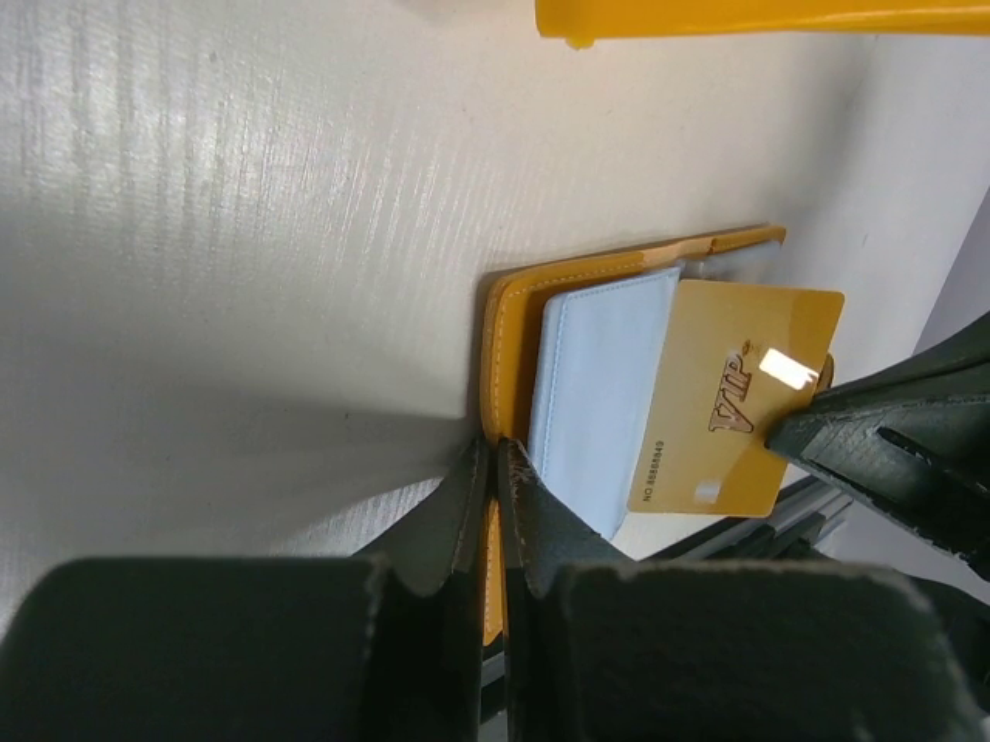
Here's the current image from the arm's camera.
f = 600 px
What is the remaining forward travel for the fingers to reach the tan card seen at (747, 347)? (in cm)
4.9

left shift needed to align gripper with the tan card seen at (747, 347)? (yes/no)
no

